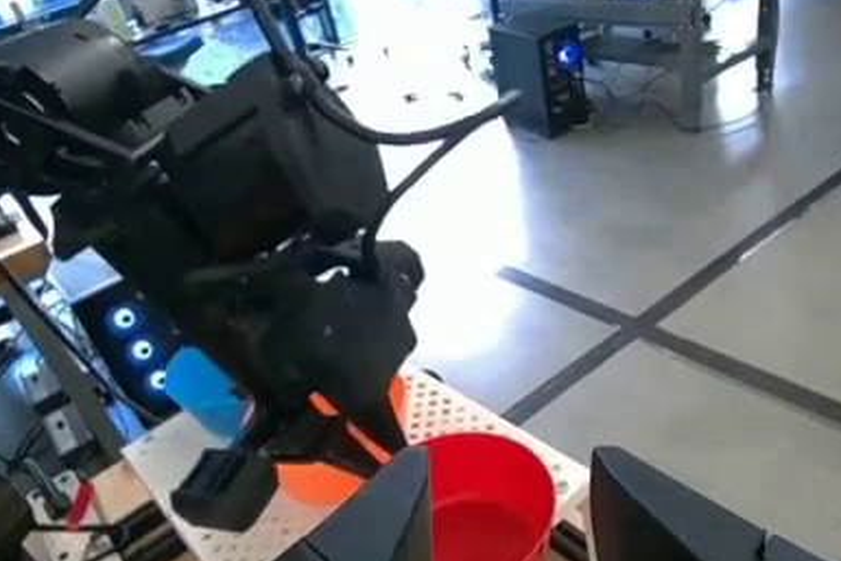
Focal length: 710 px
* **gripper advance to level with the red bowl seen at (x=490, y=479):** 0.29 metres
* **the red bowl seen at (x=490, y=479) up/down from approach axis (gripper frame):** 0.17 metres down
